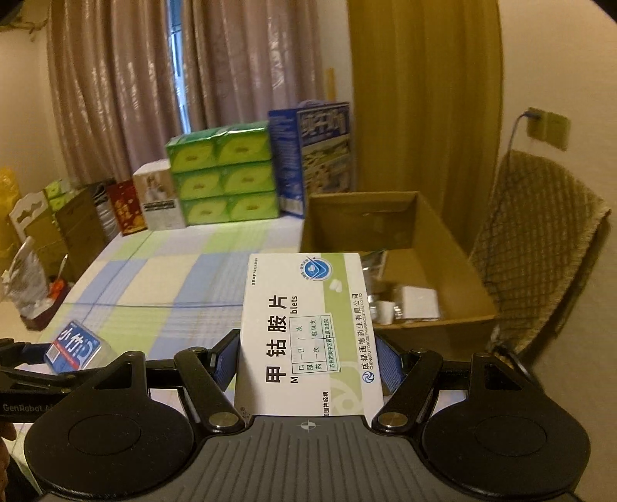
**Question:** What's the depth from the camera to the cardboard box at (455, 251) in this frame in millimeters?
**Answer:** roughly 352 mm

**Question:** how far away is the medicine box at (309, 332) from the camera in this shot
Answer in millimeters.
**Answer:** roughly 122 mm

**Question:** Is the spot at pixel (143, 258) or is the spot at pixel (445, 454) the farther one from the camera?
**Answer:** the spot at pixel (143, 258)

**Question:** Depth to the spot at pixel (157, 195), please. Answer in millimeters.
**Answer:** roughly 682 mm

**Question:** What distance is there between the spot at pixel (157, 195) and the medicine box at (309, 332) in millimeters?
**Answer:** roughly 720 mm

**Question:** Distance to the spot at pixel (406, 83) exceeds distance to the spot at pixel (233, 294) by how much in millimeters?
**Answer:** roughly 135 mm

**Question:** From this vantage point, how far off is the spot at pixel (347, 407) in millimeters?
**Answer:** roughly 101 mm

